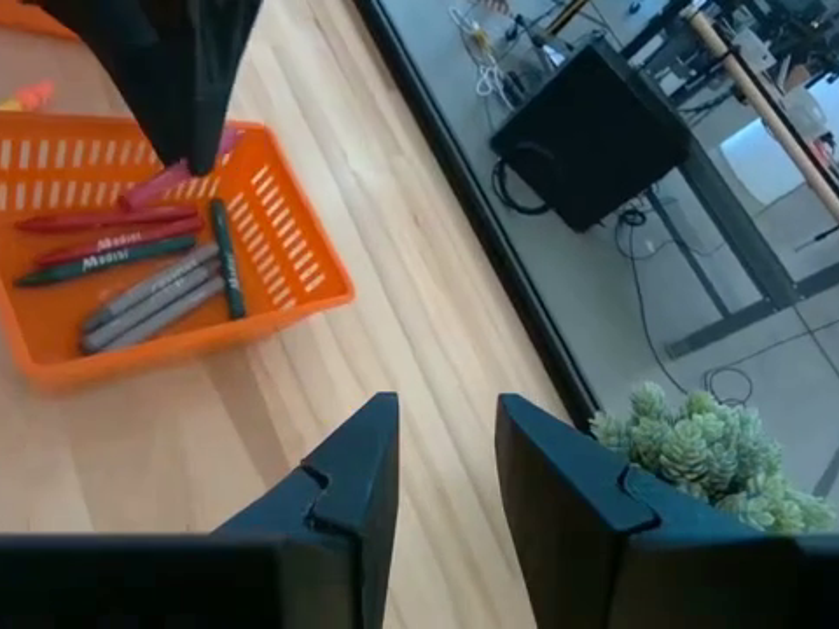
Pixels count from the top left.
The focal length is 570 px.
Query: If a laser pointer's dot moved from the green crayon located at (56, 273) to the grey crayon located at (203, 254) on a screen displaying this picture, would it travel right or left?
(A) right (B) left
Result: A
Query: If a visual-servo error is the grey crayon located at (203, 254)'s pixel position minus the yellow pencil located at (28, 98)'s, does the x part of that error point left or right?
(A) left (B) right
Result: B
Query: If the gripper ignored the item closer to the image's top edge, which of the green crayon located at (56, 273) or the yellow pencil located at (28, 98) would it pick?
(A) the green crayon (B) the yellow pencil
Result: A
